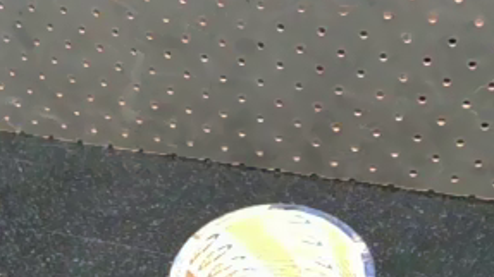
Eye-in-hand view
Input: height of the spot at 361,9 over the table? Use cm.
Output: 12.0 centimeters
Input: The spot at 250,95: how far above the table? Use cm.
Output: 5.5 centimeters
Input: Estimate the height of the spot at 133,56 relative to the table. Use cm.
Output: 7.4 centimeters
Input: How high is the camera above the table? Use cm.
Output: 23.6 centimeters
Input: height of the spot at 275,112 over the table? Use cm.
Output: 4.5 centimeters
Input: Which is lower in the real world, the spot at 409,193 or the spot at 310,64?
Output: the spot at 409,193
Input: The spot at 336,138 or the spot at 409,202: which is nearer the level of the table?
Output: the spot at 409,202
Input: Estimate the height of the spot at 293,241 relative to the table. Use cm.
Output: 3.5 centimeters
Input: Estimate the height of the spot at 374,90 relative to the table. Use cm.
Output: 6.9 centimeters
